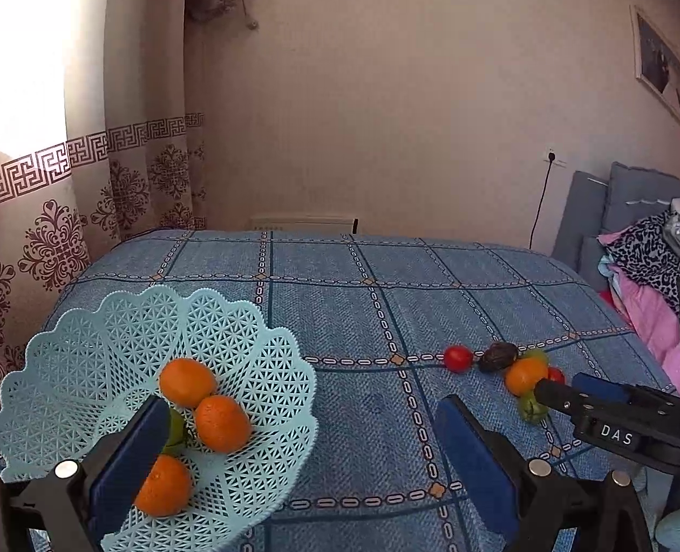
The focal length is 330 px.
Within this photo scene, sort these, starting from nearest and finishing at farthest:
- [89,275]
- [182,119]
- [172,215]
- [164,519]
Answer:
[164,519] → [89,275] → [182,119] → [172,215]

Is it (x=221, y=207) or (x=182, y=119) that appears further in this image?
(x=221, y=207)

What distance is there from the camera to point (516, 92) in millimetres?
1135

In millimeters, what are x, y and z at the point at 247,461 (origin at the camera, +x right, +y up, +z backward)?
(-56, -116, -179)

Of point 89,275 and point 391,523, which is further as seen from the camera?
point 89,275

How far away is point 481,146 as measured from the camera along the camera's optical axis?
4.070 feet

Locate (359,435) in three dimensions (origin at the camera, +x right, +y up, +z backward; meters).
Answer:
(0.016, -0.115, -0.221)

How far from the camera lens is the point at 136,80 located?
0.475m

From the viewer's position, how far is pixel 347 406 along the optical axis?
0.244 metres

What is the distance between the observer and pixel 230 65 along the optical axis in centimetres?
95.8

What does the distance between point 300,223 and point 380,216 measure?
32.5cm

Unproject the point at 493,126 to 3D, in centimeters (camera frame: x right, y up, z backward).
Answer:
(65.9, 63.9, -120.2)

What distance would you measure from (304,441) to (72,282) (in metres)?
0.367

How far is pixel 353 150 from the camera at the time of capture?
1193mm

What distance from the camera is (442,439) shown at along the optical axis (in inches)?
4.09

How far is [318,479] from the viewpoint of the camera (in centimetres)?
18.3

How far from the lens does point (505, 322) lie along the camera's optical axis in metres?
0.368

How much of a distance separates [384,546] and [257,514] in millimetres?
89

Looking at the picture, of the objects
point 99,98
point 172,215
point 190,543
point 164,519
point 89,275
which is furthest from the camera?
point 172,215

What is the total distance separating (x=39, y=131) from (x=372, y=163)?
1114mm

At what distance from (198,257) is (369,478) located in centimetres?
34.0

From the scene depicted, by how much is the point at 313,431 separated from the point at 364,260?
32.3 cm

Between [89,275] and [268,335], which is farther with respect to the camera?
[89,275]
